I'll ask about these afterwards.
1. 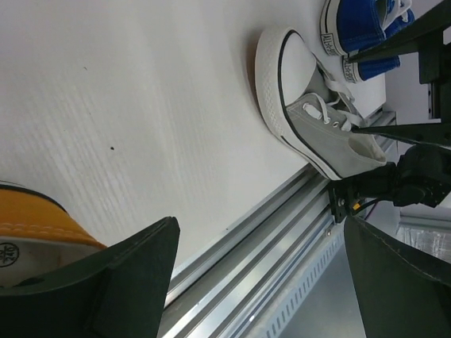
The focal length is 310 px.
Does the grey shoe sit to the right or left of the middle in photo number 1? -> Right.
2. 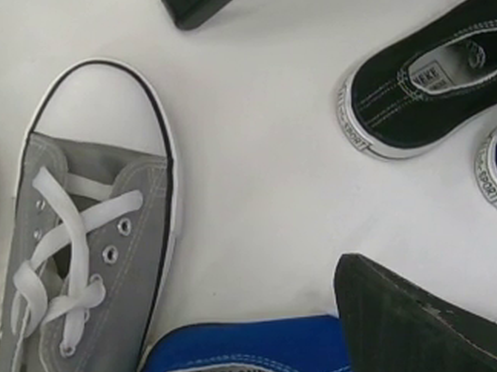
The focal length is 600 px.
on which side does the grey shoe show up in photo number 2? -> Left.
